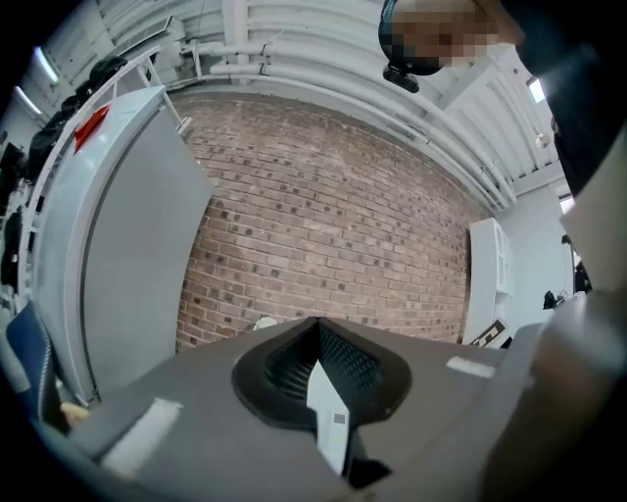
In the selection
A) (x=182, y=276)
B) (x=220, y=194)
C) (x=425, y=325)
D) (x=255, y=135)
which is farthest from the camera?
(x=425, y=325)

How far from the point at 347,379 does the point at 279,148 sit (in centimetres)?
104.1

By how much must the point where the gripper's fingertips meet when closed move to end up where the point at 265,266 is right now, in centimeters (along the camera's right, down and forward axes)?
(-25.2, 3.6, 58.9)

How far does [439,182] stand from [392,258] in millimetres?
1014

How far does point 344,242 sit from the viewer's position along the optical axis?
800 millimetres

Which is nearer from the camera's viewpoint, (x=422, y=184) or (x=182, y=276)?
(x=182, y=276)

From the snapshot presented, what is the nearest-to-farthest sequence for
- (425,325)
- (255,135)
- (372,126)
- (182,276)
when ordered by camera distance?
(182,276), (255,135), (425,325), (372,126)

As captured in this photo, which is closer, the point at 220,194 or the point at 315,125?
the point at 220,194

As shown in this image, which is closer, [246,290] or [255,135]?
[246,290]

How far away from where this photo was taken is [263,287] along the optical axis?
0.682 m

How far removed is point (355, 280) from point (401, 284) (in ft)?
1.089

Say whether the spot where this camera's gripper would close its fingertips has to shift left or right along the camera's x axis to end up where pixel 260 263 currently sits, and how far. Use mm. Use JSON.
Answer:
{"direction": "left", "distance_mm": 276}

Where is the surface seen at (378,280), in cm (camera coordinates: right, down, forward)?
(36.9, 19.2, 81.2)

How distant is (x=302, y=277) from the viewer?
72.7 centimetres

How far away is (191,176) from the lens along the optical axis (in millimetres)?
441

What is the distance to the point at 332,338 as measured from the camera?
8.5 cm

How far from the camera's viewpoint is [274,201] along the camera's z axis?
75.4 centimetres

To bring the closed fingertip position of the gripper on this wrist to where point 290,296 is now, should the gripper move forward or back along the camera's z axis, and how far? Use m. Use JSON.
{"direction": "forward", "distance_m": 0.592}

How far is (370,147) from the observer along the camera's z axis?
96.3cm

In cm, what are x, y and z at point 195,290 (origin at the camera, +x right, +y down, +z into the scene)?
(-59.6, 21.4, 60.7)

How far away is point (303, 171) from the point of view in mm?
814

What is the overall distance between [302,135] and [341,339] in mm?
1125

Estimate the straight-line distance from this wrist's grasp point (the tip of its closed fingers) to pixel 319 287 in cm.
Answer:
64.6

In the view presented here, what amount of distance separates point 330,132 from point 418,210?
86.4cm

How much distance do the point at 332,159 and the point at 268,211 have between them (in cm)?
53.5

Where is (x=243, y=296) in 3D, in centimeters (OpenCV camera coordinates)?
(-34.5, 23.5, 65.6)

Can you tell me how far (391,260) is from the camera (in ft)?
2.787
